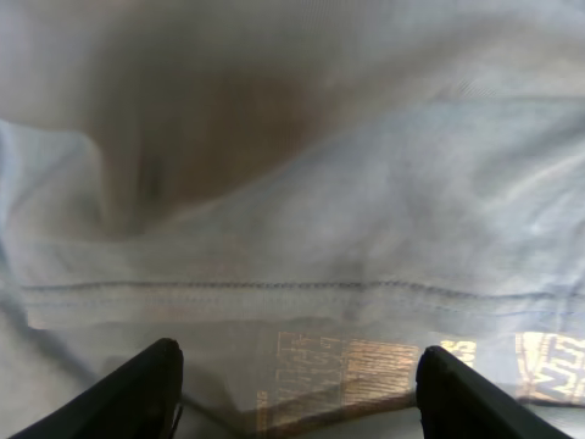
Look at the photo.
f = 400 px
The distance from the camera to the spot at [545, 48] comes out to 4 in.
Taking depth into account, the spot at [6, 146] and the spot at [558, 164] are 7 in apart.
Measured from the camera, the spot at [380, 200] is 5 in away.
From the lens, the spot at [558, 164] is about 5 in away.
As the crow flies, the spot at [380, 200] to the spot at [112, 127] is 3 in.
